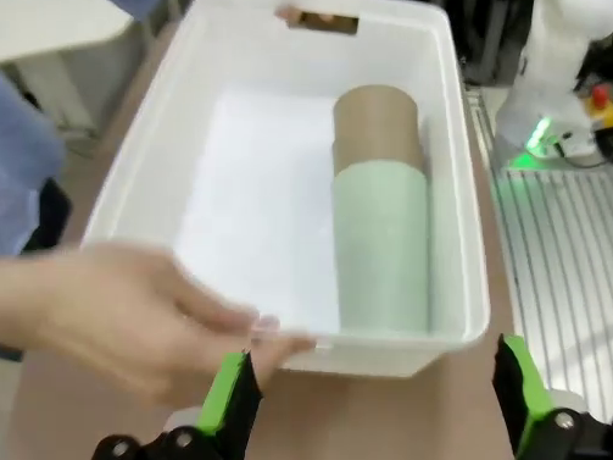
(1) Looking at this photo, is the ribbed metal platform @ x=597, y=254 farther from the camera than the point at x=603, y=442?
(A) Yes (B) No
Solution: A
(2) Can you estimate how far the ribbed metal platform @ x=597, y=254 is from the point at x=496, y=326?
(A) 36 cm (B) 66 cm
Solution: A
(3) Is the point at x=31, y=49 more than 200 cm from where the picture was taken?
(A) Yes (B) No
Solution: B
(4) What's the as-the-crow-flies distance from the point at x=603, y=442 to the point at x=519, y=147?
(A) 17 cm (B) 38 cm (C) 83 cm
Solution: C
(5) Is the point at x=584, y=136 set back farther from the camera than the point at x=496, y=326?
(A) Yes (B) No
Solution: A
(6) Check if the point at x=87, y=114 is closer to camera than the point at x=609, y=445.
(A) Yes (B) No
Solution: B
(7) I'd like to know the distance between the point at x=584, y=136 and the point at x=31, y=49.
(A) 14 cm (B) 134 cm (C) 63 cm (D) 29 cm
Solution: B
(8) Distance, the point at x=609, y=445 to the point at x=87, y=114?
(A) 232 cm (B) 81 cm (C) 137 cm
Solution: A
